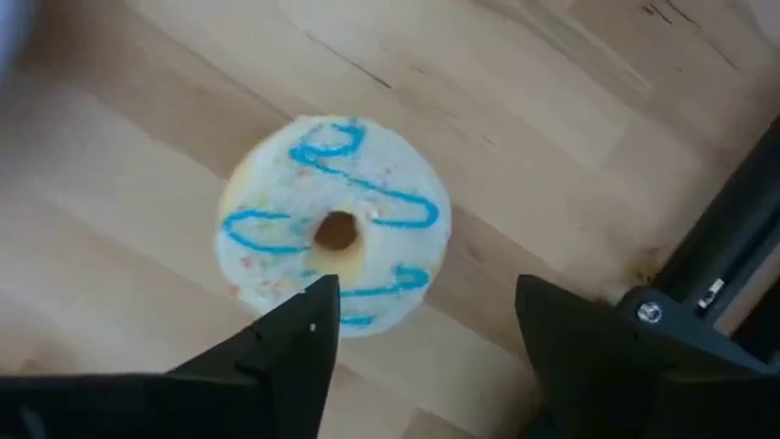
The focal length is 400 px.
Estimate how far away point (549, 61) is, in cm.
15.4
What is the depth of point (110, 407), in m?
0.036
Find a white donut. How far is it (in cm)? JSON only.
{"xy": [334, 206], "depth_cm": 12.6}
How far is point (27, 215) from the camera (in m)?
0.147
